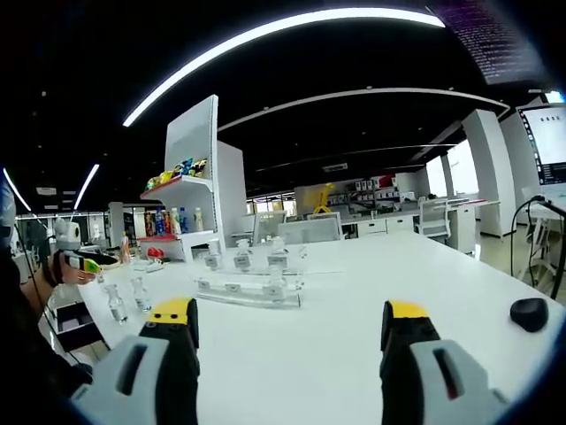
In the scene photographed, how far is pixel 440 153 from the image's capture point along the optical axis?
177.64 inches

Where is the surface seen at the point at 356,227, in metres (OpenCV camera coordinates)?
(0.909, 0.196, 2.452)

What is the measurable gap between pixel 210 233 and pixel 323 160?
4.842m

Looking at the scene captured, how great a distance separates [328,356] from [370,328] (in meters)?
0.095

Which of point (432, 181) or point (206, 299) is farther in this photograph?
point (432, 181)

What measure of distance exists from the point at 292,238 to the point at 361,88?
2.534 m

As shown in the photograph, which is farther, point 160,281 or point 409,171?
point 409,171

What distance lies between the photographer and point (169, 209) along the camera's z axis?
143.8 centimetres

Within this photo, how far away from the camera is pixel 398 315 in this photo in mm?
80

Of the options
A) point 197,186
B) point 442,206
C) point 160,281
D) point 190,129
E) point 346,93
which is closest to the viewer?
point 160,281

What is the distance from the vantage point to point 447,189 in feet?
14.712

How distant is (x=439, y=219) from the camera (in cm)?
197.2

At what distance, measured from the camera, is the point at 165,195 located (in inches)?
50.74

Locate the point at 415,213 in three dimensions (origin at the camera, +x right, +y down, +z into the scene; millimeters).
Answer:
(1953, 1, 2466)

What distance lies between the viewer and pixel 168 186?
109.5 cm

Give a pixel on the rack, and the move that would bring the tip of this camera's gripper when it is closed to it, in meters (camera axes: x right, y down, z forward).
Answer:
(248, 290), offset (-0.115, 0.136, 0.301)

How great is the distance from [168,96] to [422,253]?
3.295 m

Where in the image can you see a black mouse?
(528,313)

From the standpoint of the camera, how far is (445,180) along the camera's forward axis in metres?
4.524
